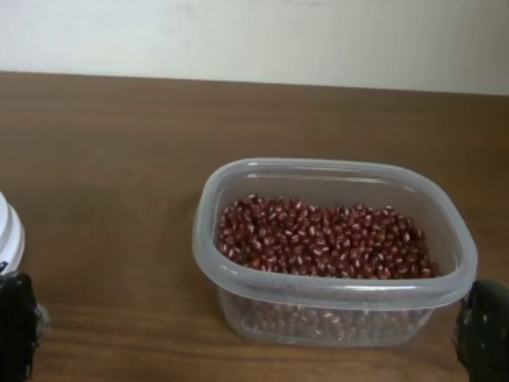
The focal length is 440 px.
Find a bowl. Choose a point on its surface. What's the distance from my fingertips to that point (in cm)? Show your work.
Where the fingertips would meet: pixel (253, 298), depth ≈ 9.5 cm
Bowl: pixel (289, 309), depth ≈ 23.9 cm
Forward = object depth − fingertip depth = 23.9 − 9.5 = 14.4 cm
Right of the fingertips ≈ 2.0 cm
Down from the fingertips ≈ 5.9 cm
Straight-line distance = √(forward² + right² + down²) = √(14.4² + 2.0² + 5.9²) = 15.7 cm
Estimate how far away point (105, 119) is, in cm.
51.2
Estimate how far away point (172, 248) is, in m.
0.34
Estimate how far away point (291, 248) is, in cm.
28.5
